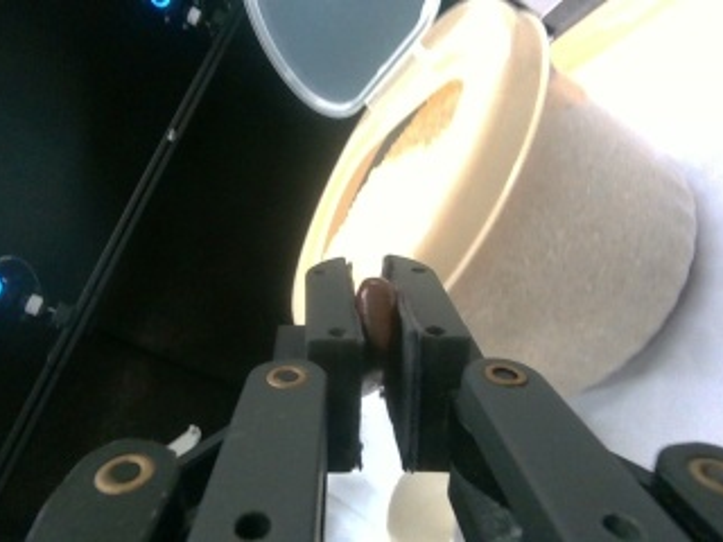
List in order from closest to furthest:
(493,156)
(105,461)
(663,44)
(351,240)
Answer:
1. (105,461)
2. (493,156)
3. (351,240)
4. (663,44)

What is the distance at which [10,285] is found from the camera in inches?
40.84

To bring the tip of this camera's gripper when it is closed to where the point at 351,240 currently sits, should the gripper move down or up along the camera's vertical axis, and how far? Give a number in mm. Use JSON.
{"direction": "up", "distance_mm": 24}

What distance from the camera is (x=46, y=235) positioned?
1.08 metres

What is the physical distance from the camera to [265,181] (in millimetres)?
1371

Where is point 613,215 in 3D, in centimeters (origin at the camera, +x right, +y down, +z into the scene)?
(10.5, -2.3, 21.5)

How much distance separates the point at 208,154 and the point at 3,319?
0.63 metres

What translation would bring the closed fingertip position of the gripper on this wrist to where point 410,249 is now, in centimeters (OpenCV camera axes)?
(1.8, -1.5, 7.7)

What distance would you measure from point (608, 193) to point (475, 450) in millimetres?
176

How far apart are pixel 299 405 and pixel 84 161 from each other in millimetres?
1308

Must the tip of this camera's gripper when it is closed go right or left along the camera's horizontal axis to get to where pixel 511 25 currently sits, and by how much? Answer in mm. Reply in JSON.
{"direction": "right", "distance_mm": 61}

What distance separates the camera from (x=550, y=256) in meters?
0.21

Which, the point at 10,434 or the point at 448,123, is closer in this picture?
the point at 448,123

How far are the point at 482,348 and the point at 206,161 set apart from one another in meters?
1.21

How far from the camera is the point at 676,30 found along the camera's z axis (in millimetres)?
341

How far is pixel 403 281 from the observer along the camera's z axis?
10.1 centimetres

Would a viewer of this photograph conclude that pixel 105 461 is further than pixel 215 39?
No

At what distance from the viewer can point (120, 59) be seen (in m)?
1.23

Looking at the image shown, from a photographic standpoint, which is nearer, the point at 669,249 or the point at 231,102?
the point at 669,249

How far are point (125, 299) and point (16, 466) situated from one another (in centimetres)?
41.8

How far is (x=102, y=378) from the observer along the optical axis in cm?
109.6

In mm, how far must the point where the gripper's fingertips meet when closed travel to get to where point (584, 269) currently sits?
138

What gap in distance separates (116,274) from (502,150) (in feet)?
3.79

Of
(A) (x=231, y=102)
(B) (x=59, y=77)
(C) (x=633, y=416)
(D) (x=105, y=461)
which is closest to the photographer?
(D) (x=105, y=461)

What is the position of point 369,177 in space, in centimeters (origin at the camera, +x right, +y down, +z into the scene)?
(0.5, -6.3, 33.1)

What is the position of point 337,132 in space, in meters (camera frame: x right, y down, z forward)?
(-0.075, -0.427, 1.506)

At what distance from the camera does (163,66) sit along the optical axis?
4.217ft
